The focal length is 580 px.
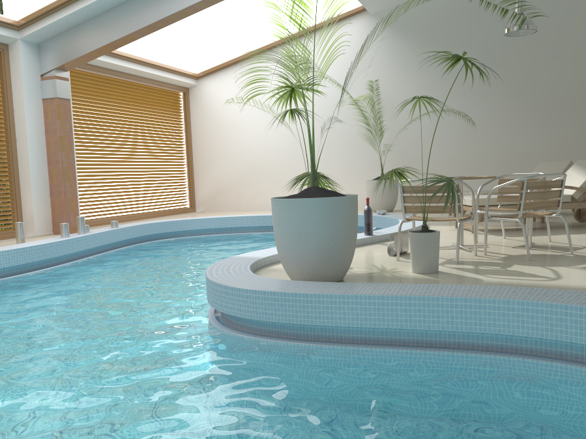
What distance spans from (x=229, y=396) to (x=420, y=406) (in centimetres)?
92

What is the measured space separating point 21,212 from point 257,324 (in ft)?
22.1

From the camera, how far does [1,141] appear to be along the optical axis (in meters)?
9.18

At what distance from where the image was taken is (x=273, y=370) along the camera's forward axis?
3.19m

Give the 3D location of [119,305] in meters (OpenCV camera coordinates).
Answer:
(-1.51, 0.75, 5.04)

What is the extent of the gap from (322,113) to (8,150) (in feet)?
21.3

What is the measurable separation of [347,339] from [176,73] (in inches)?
420

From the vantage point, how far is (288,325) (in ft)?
12.4

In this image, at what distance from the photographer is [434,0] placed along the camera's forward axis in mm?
11847

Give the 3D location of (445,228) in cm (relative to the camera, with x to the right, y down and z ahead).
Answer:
(207, 13, 780)

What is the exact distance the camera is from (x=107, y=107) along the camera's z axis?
1156 centimetres

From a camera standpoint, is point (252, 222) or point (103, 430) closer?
point (103, 430)

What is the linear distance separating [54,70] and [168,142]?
14.5 ft

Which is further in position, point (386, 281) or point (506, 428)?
point (386, 281)

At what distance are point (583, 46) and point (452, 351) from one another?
9.77 meters

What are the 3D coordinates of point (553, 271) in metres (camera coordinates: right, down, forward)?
(1.99, 0.40, 4.37)

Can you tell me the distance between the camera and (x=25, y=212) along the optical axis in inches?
363

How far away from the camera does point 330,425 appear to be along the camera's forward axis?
2449 millimetres

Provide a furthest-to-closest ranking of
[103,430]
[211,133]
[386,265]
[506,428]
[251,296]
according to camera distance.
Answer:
[211,133] > [386,265] > [251,296] > [103,430] > [506,428]

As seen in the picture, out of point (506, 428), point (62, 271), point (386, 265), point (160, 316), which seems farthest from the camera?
point (62, 271)

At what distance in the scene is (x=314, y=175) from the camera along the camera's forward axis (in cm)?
437

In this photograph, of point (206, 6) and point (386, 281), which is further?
point (206, 6)

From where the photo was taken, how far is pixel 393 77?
40.2 feet
